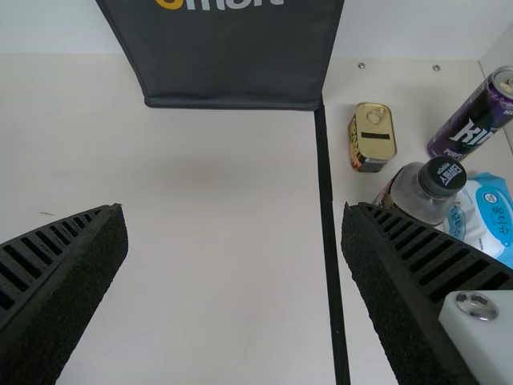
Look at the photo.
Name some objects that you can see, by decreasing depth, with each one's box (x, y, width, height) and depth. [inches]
gold rectangular tin can: [348, 103, 49, 69]; 18.4 in
black fabric bin: [97, 0, 246, 110]; 17.7 in
blue white wipes pack: [442, 173, 71, 95]; 16.3 in
purple beverage can: [427, 67, 86, 93]; 15.4 in
clear jar with black lid: [373, 156, 94, 70]; 12.5 in

